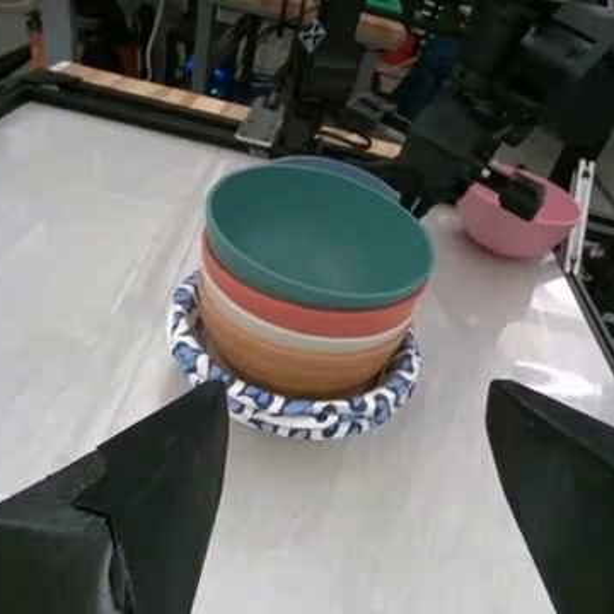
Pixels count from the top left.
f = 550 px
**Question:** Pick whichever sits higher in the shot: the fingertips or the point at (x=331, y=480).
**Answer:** the fingertips

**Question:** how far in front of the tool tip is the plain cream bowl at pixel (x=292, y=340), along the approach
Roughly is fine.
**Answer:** approx. 202 mm

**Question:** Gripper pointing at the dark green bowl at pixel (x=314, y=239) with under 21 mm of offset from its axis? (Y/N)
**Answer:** N

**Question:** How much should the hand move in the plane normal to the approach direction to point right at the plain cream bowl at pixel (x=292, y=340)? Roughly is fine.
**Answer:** left: 19 mm, then down: 70 mm

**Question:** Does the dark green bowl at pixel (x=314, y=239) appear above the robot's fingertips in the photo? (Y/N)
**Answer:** Y

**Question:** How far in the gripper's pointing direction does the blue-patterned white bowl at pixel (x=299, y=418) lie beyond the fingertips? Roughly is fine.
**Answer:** approx. 199 mm

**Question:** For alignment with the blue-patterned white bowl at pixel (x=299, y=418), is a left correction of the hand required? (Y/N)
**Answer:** Y

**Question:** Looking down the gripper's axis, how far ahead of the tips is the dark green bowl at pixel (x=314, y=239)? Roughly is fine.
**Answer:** approx. 301 mm

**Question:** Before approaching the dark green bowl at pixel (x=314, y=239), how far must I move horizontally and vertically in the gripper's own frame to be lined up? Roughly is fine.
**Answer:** left: 6 mm, then down: 32 mm

